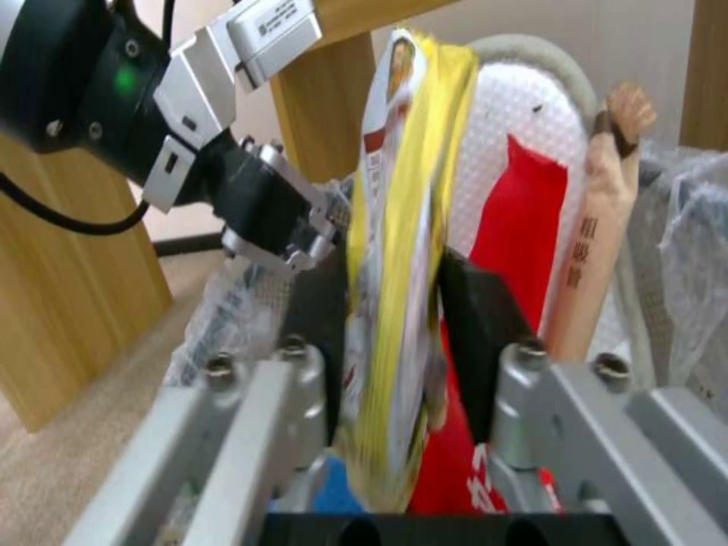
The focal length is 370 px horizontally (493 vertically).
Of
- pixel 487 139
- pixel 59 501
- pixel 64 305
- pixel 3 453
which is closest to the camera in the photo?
pixel 487 139

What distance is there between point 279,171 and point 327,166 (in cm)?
42.1

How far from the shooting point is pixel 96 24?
0.13 meters

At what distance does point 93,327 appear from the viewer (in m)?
0.85

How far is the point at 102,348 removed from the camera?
863 millimetres

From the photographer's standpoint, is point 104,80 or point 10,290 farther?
point 10,290

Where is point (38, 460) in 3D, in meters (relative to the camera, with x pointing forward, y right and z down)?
(0.610, -0.552, 0.239)

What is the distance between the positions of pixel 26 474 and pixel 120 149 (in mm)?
696

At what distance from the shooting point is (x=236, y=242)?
0.15 meters

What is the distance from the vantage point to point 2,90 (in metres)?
0.13

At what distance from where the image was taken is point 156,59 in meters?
0.15

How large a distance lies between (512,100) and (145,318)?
1.06 metres

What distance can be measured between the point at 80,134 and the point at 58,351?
85.5 cm

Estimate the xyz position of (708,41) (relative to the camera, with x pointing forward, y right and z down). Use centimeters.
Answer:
(55.1, 51.8, -26.1)

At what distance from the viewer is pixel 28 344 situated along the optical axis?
2.407 ft

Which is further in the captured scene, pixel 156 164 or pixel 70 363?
pixel 70 363

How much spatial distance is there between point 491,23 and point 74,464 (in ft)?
3.23

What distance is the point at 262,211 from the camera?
0.495 ft

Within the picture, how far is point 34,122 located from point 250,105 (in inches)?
37.32

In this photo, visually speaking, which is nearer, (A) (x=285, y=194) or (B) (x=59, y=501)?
(A) (x=285, y=194)

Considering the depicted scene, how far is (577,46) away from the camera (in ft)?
2.48

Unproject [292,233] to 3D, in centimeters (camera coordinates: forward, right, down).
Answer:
(16.6, -3.3, -1.3)

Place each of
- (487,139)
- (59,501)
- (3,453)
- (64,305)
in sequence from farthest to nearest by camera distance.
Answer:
(64,305), (3,453), (59,501), (487,139)
